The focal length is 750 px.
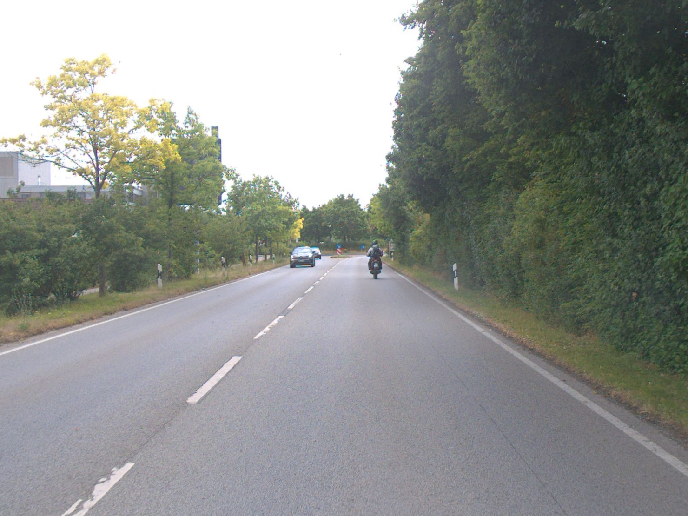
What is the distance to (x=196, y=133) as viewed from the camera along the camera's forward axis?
32.1 metres

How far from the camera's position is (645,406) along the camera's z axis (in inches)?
279

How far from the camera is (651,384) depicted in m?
7.99

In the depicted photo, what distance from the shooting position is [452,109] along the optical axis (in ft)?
67.8

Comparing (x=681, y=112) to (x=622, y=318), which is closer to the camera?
(x=681, y=112)

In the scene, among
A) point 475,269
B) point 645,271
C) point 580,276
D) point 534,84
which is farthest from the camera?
point 475,269

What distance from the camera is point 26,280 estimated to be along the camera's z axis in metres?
17.0

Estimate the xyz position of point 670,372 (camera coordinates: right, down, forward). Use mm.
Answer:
(3900, 1306, 8862)

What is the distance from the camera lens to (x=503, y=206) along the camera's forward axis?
18982mm

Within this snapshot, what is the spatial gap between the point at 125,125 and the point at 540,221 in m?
13.4

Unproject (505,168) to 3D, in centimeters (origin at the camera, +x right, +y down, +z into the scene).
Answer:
(397, -211, 1837)

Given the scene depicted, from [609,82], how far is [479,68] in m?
2.48

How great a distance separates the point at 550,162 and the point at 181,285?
60.2 feet

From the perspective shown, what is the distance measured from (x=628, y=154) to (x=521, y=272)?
887cm

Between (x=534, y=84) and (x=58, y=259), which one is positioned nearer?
(x=534, y=84)

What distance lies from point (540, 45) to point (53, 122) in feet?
56.4

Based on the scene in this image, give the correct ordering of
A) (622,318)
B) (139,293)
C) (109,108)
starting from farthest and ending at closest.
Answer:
(139,293), (109,108), (622,318)

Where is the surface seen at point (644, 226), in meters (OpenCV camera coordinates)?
(3.82, -0.38, 9.43)

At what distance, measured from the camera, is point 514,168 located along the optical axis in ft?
60.9

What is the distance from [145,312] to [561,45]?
40.4 ft

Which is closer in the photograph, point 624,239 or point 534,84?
point 624,239

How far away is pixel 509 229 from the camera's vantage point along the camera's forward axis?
1751 centimetres

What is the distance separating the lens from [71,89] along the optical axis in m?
22.0
